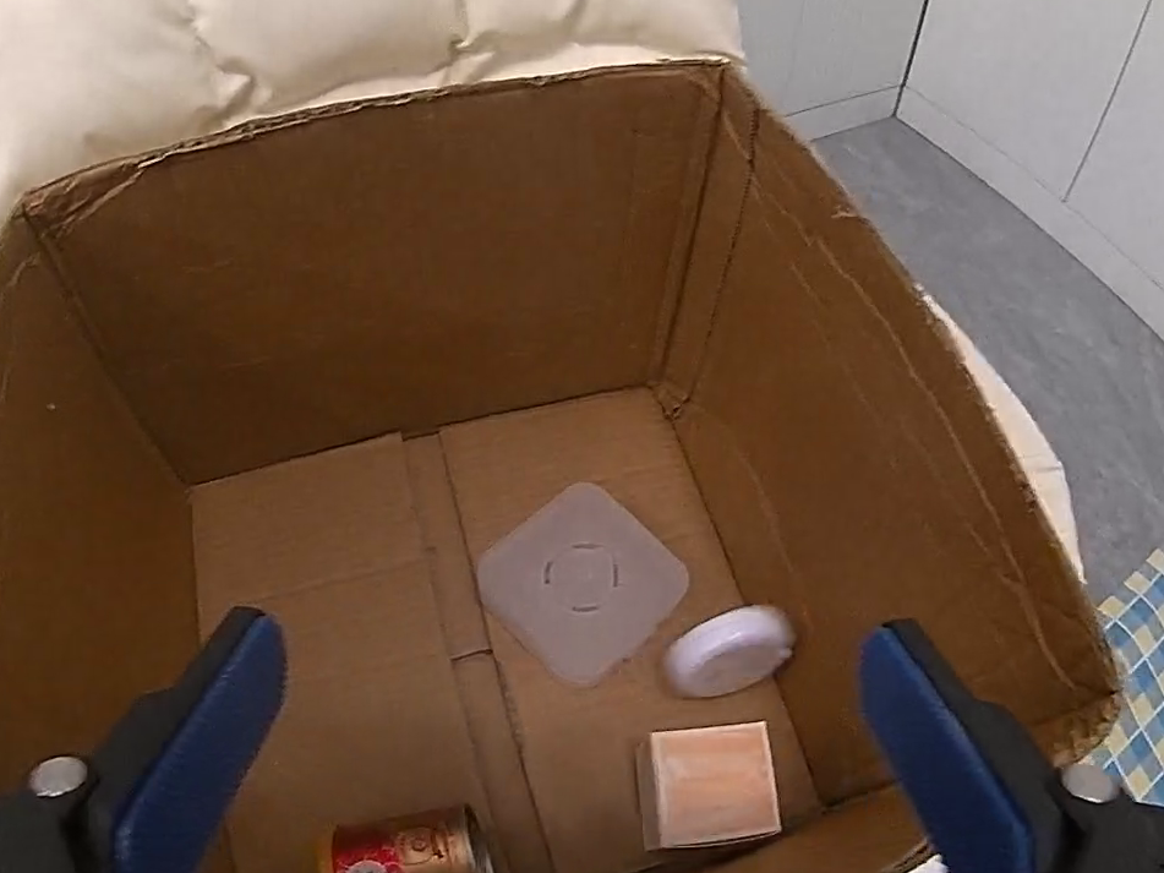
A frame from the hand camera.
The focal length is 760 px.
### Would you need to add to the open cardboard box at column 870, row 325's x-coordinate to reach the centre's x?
no

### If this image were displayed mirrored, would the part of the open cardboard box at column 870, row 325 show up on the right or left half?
left

